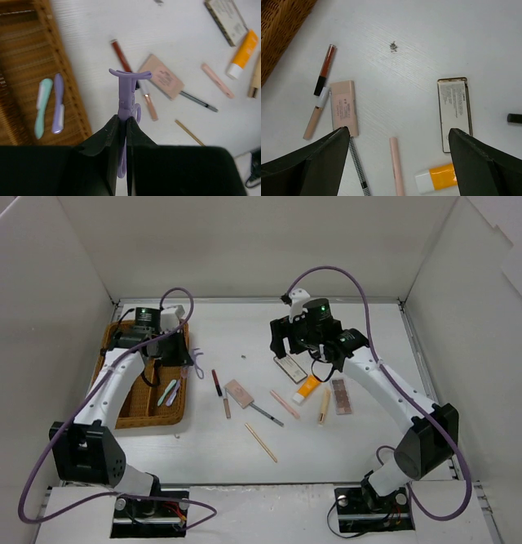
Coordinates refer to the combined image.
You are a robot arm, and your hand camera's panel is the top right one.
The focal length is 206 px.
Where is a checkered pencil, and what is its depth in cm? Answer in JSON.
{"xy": [362, 174], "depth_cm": 36.1}
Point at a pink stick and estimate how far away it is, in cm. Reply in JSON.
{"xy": [398, 174], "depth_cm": 35.2}
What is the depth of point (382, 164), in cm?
36.4
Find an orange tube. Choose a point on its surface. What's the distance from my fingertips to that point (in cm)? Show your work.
Where the fingertips would meet: at (397, 132), depth ~ 14.9 cm
Orange tube: at (438, 178), depth ~ 33.3 cm
Forward = object depth - fingertip depth = 33.3 - 14.9 = 18.4 cm
Right of the fingertips ~ 6.7 cm
Down from the fingertips ~ 10.2 cm
Straight-line distance = sqrt(forward**2 + right**2 + down**2) = sqrt(18.4**2 + 6.7**2 + 10.2**2) = 22.1 cm
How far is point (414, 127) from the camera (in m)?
0.36
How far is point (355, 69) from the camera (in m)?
0.39
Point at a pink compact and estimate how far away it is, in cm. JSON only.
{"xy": [343, 107], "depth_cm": 37.6}
